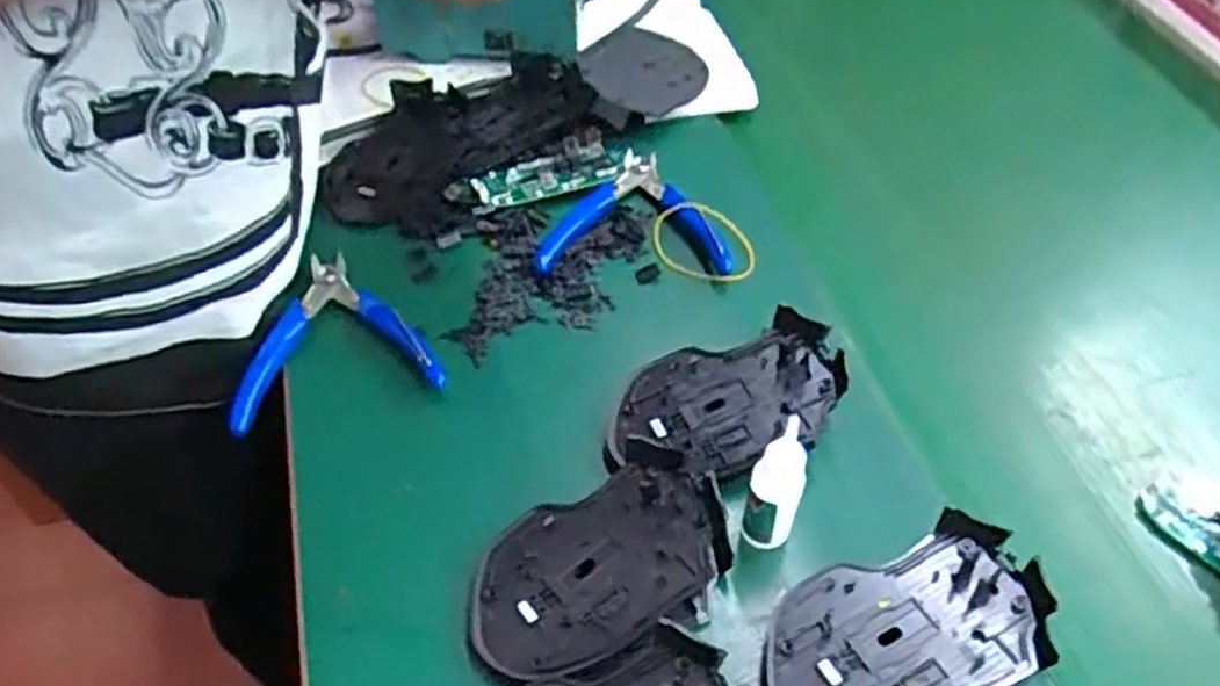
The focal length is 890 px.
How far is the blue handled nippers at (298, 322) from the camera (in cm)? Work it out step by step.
Opposite edges: (227, 421), (444, 371)
Real size ≈ 12.0 cm
Size in pixels = √((444 - 227)² + (421 - 371)²) = 223 px
Distance from the camera = focal length · real size / size in pixels = 890 · 12.0 / 223 = 47.9 cm
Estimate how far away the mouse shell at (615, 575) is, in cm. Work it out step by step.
Opposite edges: (473, 652), (715, 483)
Real size ≈ 12.7 cm
Size in pixels = √((715 - 473)² + (652 - 483)²) = 295 px
Distance from the camera = focal length · real size / size in pixels = 890 · 12.7 / 295 = 38.3 cm
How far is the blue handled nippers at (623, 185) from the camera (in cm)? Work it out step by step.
Opposite edges: (534, 254), (733, 259)
Real size ≈ 12.0 cm
Size in pixels = √((733 - 534)² + (259 - 254)²) = 199 px
Distance from the camera = focal length · real size / size in pixels = 890 · 12.0 / 199 = 53.7 cm
